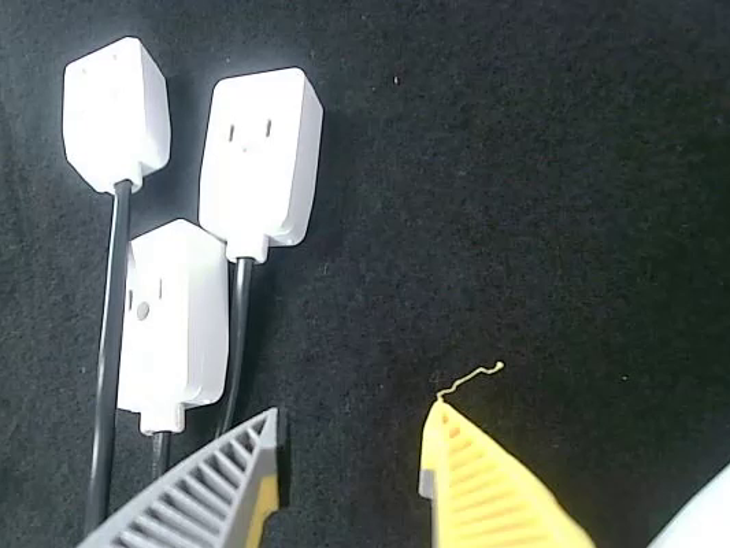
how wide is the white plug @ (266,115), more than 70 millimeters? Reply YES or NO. NO.
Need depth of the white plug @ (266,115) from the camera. About 17.6 centimeters.
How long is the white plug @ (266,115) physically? Around 5.4 centimeters long.
